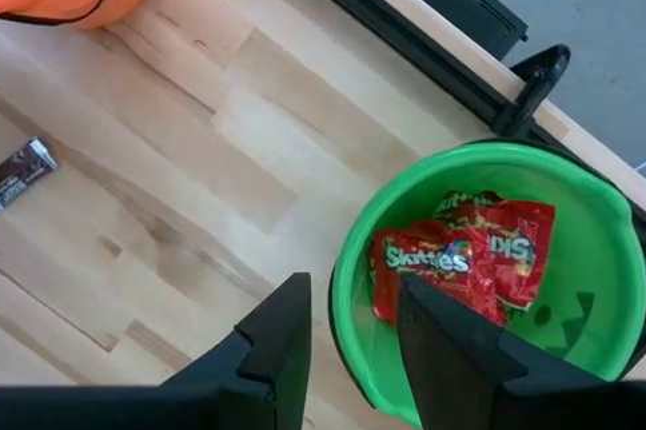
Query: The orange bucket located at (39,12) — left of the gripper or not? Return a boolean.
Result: true
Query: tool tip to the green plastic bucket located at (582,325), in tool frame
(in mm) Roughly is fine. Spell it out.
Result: right one hundred forty-nine millimetres, down ninety-six millimetres, forward one hundred thirty-two millimetres
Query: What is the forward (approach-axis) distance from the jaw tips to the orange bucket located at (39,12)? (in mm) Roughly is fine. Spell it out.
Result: one hundred eighty-five millimetres
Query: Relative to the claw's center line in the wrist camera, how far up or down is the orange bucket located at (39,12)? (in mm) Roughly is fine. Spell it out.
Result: up eighty-three millimetres
